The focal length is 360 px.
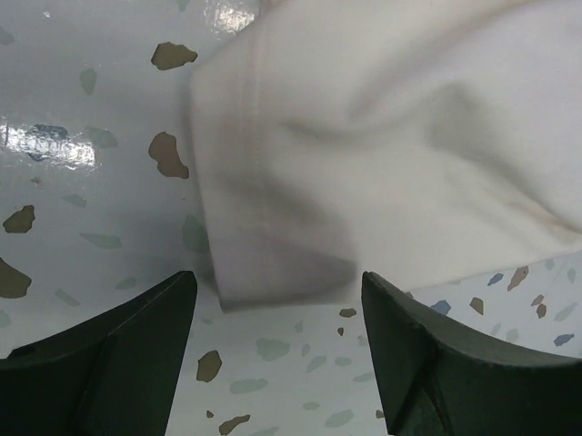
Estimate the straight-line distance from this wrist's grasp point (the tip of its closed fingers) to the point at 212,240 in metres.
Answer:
0.033

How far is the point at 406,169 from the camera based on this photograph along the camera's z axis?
0.539 feet

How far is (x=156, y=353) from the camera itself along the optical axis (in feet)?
0.347

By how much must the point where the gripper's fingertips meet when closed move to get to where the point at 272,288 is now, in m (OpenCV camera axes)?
(-0.004, 0.008, 0.021)

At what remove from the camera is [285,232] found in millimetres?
161

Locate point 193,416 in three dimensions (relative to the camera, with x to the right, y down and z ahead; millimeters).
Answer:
(-56, 105, 189)

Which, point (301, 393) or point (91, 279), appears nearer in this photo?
point (91, 279)

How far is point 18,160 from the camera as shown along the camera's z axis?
0.121 m

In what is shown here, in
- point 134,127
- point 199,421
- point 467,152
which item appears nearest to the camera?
point 134,127

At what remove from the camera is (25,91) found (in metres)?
0.115

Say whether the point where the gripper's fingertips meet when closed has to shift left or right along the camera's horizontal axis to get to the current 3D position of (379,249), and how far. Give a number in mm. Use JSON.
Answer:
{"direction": "right", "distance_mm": 49}

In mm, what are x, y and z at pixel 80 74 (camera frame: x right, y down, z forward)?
(-72, -49, 117)

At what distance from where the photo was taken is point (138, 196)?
0.138 metres

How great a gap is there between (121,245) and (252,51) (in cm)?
9.2

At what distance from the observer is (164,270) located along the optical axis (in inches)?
6.00

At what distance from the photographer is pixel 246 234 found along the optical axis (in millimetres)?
157

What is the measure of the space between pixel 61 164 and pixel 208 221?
0.057 meters

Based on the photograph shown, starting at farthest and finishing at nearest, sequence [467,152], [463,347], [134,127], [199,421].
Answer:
[199,421], [467,152], [134,127], [463,347]

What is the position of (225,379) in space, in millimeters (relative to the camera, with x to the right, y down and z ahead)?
(-38, 83, 185)

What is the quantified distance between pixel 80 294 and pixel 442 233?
6.69 inches

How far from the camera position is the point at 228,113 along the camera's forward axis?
0.135 metres

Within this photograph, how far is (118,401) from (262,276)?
0.291 feet

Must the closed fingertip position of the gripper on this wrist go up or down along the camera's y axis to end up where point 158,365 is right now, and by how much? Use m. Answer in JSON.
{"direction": "down", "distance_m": 0.020}

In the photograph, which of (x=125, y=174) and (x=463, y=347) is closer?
(x=463, y=347)

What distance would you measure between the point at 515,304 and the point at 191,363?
207mm

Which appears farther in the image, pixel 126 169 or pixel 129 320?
pixel 126 169
